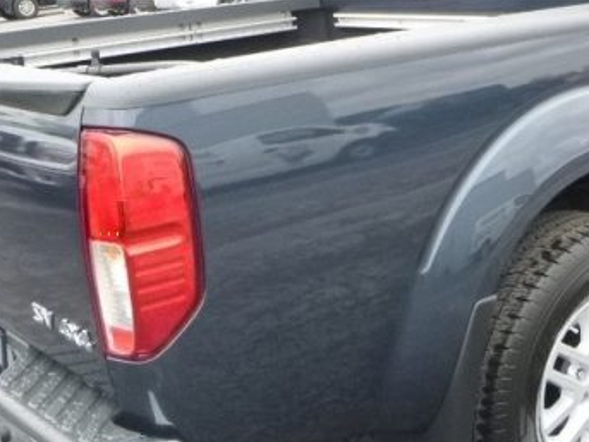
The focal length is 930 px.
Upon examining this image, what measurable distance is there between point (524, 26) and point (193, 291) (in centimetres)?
103

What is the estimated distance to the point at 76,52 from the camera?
338 centimetres

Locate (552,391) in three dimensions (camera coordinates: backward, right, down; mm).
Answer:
(-2424, 677, 450)

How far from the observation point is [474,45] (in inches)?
82.7

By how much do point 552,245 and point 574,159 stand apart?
224mm

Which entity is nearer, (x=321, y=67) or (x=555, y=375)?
(x=321, y=67)

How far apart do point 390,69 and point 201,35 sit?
1884 millimetres

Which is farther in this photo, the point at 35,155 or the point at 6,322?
the point at 6,322

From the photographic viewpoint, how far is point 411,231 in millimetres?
2033

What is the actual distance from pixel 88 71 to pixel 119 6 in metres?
16.7

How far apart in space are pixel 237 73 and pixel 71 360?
718mm

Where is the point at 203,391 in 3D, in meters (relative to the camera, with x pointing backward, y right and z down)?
(-1.93, -0.17, 0.33)

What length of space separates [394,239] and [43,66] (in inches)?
69.1

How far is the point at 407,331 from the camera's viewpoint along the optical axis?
2079 mm

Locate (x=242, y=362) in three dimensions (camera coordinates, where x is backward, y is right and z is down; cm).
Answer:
(-194, -10, 28)

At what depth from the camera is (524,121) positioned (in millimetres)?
2179

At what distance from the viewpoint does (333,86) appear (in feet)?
6.24

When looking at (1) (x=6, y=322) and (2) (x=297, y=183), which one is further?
(1) (x=6, y=322)

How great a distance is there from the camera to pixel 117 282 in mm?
1858

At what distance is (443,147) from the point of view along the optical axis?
2.05 metres

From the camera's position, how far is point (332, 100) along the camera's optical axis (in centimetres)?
190
